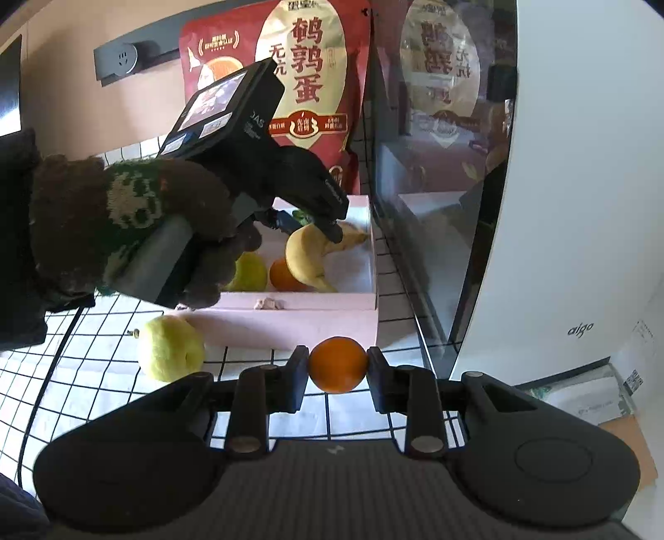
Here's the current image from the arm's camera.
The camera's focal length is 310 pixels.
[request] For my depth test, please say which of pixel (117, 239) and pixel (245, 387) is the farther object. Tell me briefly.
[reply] It would be pixel (117, 239).
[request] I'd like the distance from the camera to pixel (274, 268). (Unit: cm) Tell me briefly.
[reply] That's 32.5 cm.
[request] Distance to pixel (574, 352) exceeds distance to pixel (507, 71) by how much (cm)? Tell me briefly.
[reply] 10.1 cm behind.
